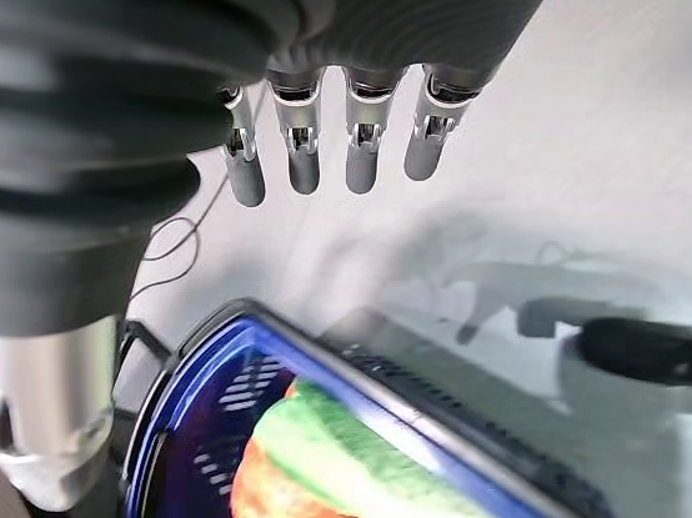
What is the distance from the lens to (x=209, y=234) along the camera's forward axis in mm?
857

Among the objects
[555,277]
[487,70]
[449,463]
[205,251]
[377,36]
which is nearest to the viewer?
[377,36]

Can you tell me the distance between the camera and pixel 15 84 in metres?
0.04

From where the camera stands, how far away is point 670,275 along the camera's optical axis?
538mm

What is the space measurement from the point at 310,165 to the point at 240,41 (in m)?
0.12

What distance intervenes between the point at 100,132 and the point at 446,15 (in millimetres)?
64

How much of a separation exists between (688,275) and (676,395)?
157mm

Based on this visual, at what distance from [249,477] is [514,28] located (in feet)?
1.33

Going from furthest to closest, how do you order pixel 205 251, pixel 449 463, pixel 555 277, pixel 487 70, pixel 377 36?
1. pixel 205 251
2. pixel 555 277
3. pixel 449 463
4. pixel 487 70
5. pixel 377 36

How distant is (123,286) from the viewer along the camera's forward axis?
60mm

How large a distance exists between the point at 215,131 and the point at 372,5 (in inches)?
1.36

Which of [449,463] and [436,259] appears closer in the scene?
[449,463]

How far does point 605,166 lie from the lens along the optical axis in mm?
588

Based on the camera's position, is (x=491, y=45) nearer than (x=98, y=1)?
No

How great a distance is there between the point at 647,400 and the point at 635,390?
0.02m

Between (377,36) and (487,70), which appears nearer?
(377,36)

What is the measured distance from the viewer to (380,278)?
26.83 inches

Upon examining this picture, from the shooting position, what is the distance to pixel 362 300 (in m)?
0.68

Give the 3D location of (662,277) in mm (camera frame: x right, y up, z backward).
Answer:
(411, -26, -540)

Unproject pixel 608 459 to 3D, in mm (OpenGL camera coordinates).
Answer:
(321, -247, -492)

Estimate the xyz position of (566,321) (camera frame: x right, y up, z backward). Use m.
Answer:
(0.306, -0.088, -0.568)

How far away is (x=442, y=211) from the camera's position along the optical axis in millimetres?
665

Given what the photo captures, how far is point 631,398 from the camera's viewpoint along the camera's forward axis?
493 mm
